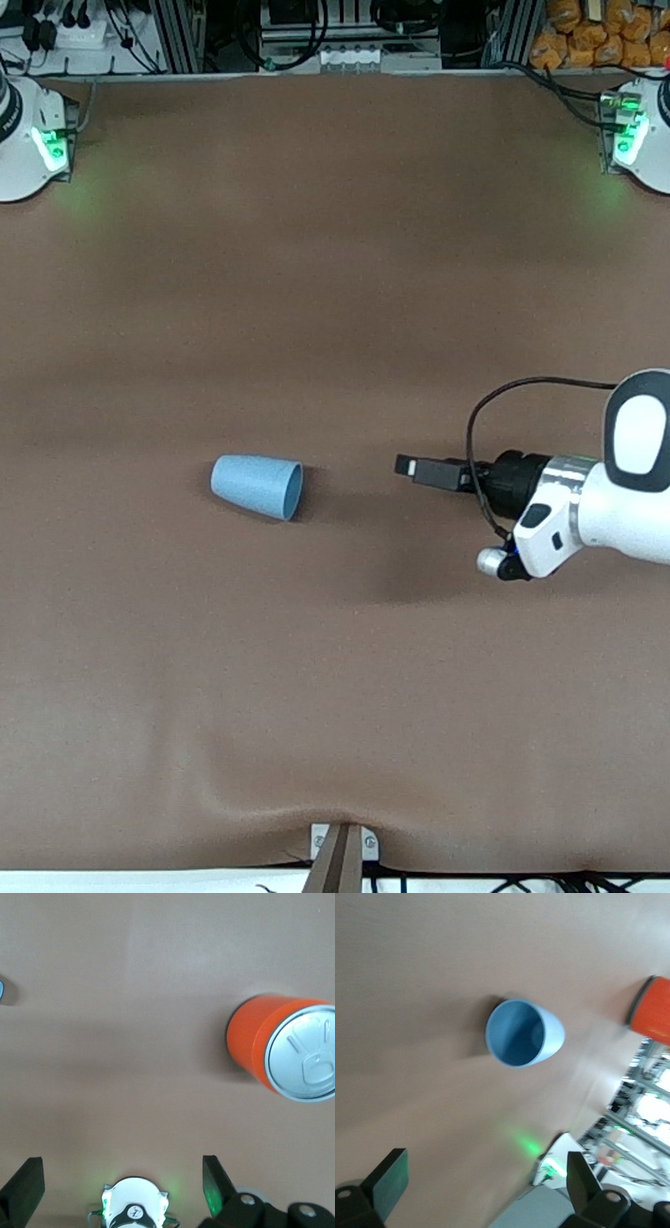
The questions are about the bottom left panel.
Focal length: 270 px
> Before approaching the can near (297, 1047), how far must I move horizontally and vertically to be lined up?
Right: 26.6 cm / up: 5.1 cm
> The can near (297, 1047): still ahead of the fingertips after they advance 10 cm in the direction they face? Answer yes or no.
Yes
